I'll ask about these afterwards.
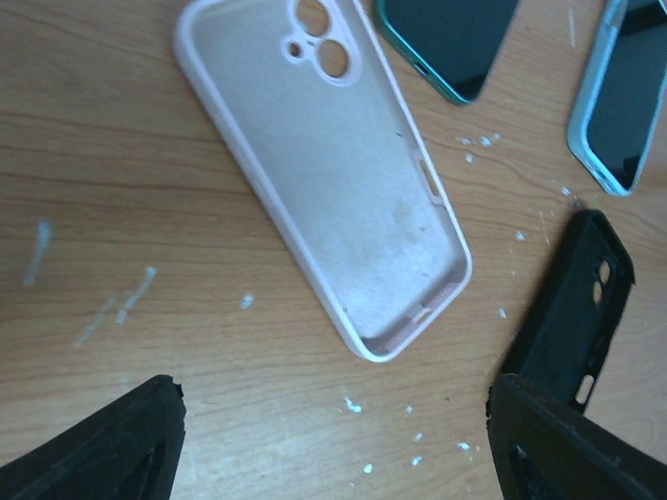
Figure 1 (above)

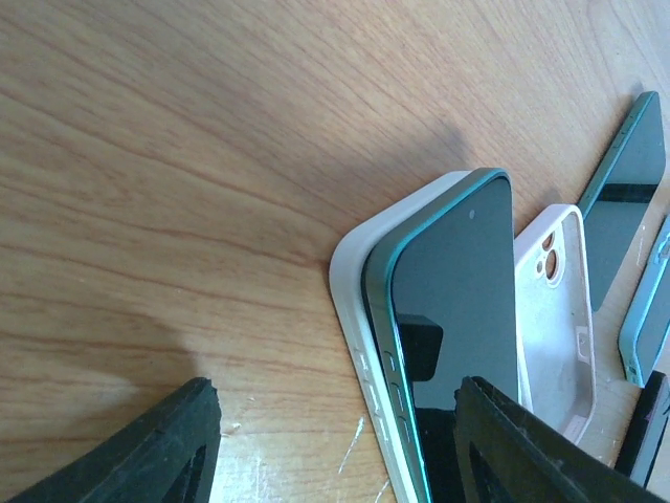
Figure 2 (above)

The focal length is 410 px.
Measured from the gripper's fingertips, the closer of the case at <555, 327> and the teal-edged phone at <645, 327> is the case.
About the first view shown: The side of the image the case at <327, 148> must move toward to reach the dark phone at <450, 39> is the right.
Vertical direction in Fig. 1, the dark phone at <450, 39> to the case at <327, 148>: down.
